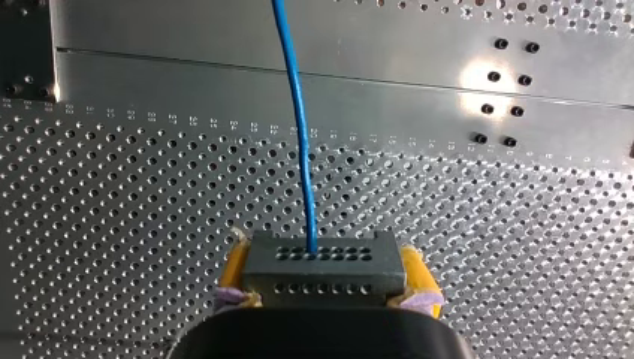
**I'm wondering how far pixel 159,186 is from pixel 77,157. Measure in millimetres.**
Estimated: 84 mm.

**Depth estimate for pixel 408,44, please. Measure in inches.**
Somewhere near 16.7 in.

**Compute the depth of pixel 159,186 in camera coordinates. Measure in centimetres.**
46.5 cm, roughly.

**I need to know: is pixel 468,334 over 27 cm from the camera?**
Yep

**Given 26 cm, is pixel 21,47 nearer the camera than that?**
Nope

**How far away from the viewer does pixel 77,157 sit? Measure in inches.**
Approximately 17.9 in.

